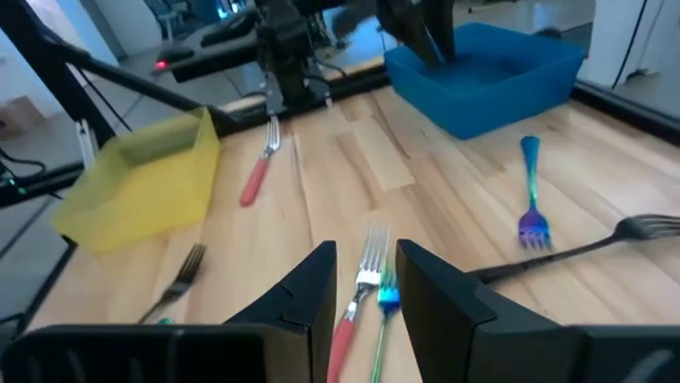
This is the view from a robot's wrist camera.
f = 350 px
Moving the dark grey fork located at [181, 285] toward the blue-handled utensil located at [534, 229]: is that a move to the left or to the right in this view?
=> Right.
If the gripper has to reach the dark grey fork located at [181, 285], which way should it move vertically in the image, up or down?
=> Down.
If the gripper travels 33 cm the way it's pointing, do its fingertips stop short of the point level with the dark grey fork located at [181, 285]?
=> No.
